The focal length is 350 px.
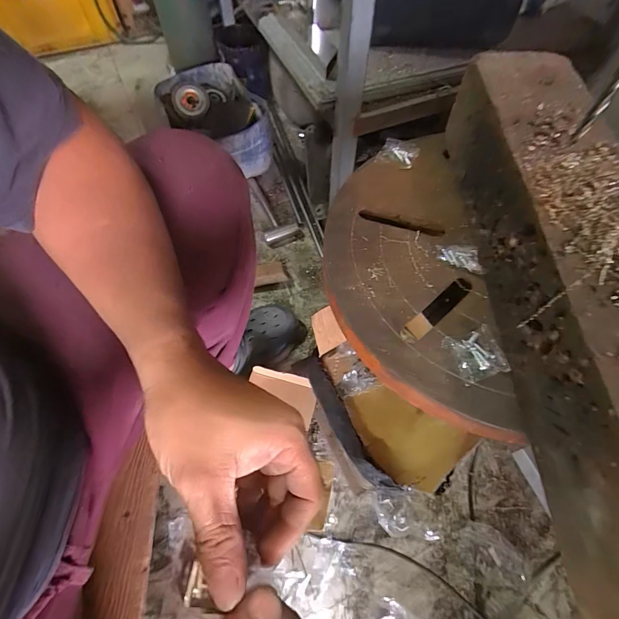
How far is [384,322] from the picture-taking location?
27.1 cm

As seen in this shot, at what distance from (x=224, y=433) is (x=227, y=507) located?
4.2cm

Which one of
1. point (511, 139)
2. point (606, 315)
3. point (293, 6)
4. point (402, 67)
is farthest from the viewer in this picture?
point (293, 6)

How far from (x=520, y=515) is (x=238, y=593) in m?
0.684

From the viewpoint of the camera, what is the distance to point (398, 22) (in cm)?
76.0

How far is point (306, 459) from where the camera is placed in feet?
0.742

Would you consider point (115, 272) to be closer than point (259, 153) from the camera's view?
Yes

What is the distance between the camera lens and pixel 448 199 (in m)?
0.329

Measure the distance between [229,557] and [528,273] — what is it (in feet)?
0.809

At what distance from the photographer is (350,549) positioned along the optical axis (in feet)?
2.094

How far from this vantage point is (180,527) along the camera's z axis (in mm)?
657

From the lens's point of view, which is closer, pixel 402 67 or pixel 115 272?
pixel 115 272

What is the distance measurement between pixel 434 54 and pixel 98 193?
2.443 feet

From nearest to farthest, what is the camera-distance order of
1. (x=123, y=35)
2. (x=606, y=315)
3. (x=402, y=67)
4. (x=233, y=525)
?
(x=606, y=315) < (x=233, y=525) < (x=402, y=67) < (x=123, y=35)

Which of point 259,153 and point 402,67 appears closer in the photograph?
point 402,67

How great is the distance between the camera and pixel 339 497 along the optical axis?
68.6 centimetres

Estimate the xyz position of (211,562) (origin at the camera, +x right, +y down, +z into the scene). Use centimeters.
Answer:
(-5.4, 13.9, 19.4)

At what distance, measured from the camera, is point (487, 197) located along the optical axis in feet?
0.911

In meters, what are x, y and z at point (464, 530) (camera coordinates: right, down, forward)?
(0.279, 0.398, 0.638)

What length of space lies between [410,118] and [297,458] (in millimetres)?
693

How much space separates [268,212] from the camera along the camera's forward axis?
103.3 centimetres

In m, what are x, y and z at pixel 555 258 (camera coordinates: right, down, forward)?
(0.140, -0.029, 0.202)

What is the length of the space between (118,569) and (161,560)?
0.236 metres
